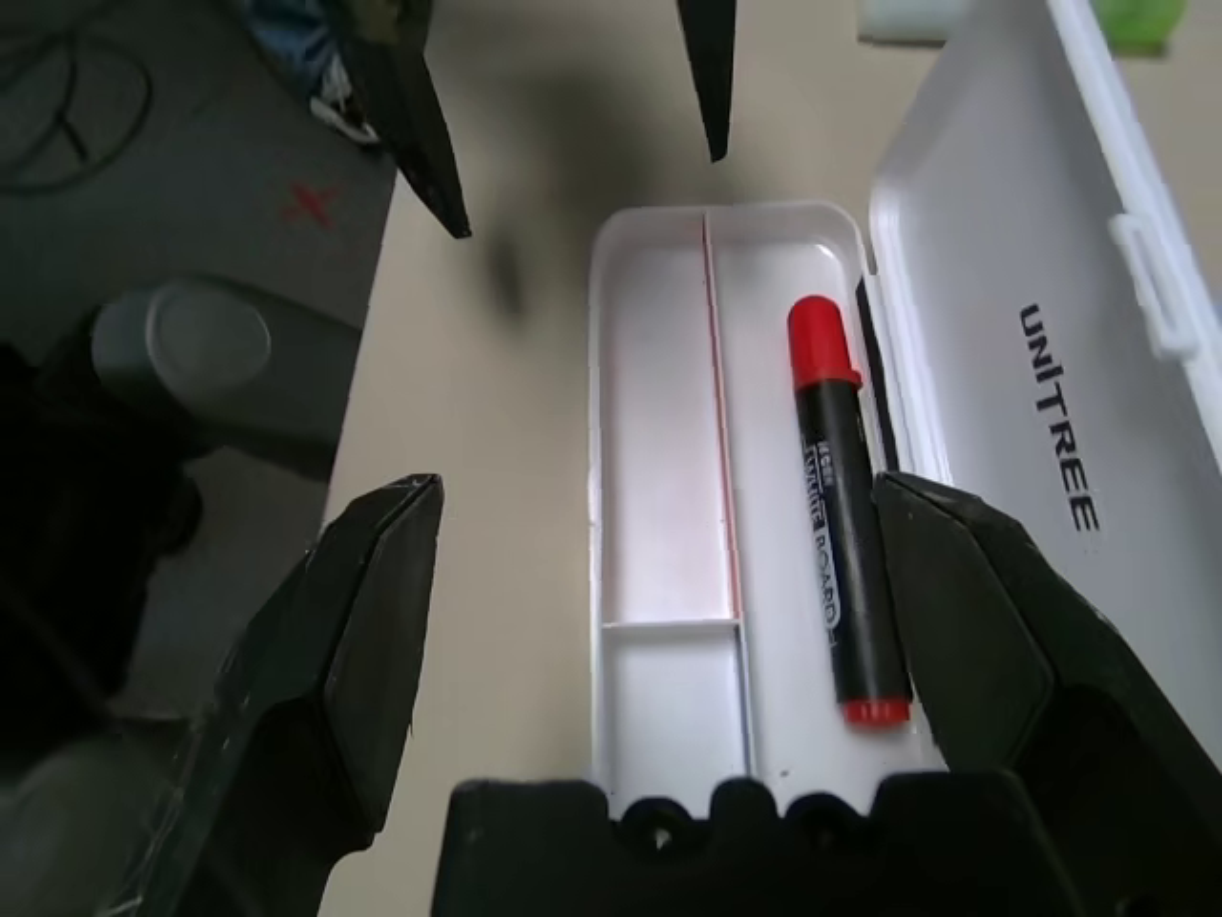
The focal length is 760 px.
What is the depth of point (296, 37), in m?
1.201
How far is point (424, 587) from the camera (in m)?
0.112
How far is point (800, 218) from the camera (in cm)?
24.6
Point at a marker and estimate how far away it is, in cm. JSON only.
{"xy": [854, 593], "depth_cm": 18.9}
